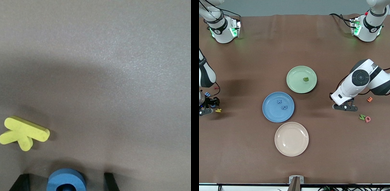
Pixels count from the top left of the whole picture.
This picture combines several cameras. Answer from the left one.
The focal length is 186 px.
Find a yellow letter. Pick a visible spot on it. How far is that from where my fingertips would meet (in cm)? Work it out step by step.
Where the fingertips would meet: pixel (65, 183), depth: about 16.4 cm
Yellow letter: pixel (23, 133), depth: about 13.6 cm
Forward = object depth - fingertip depth = 13.6 - 16.4 = -2.8 cm
Right of the fingertips: about -2.9 cm
Down from the fingertips: about -4.6 cm
Distance = sqrt(forward^2 + right^2 + down^2) = sqrt((-2.8)^2 + (-2.9)^2 + (-4.6)^2) = 6.1 cm
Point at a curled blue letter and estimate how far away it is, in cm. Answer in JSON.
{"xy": [66, 188], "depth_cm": 14.8}
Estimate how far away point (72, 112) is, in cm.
13.9
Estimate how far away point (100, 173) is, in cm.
14.9
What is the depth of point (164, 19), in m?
0.123
